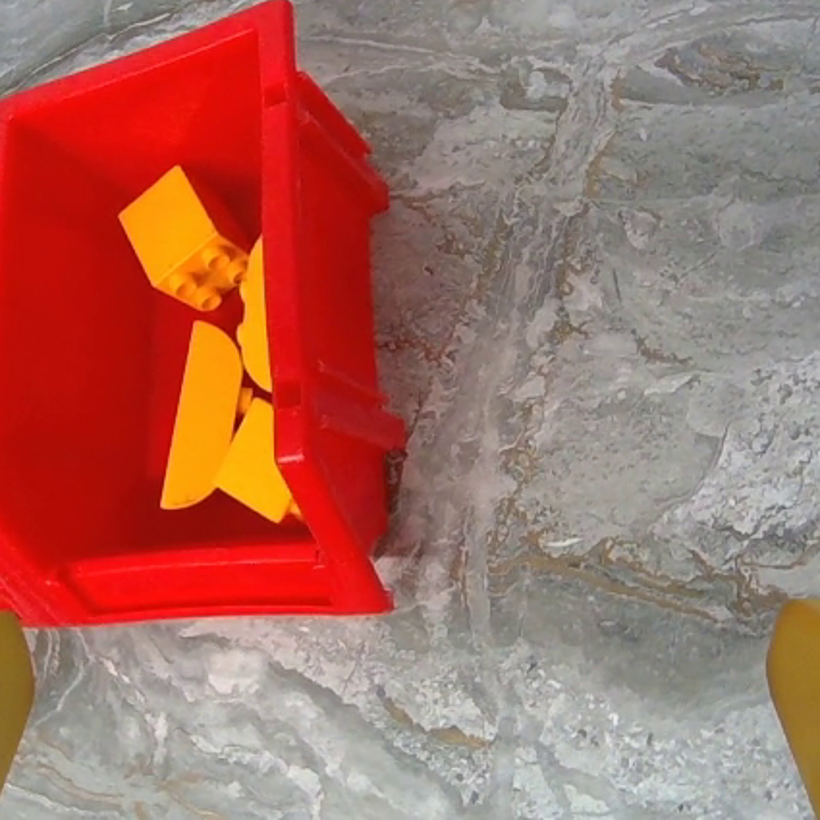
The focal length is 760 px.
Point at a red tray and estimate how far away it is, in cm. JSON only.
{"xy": [53, 529], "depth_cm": 24.6}
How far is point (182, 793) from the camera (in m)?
0.261
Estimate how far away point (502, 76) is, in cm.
27.9
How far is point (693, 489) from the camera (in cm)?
22.1
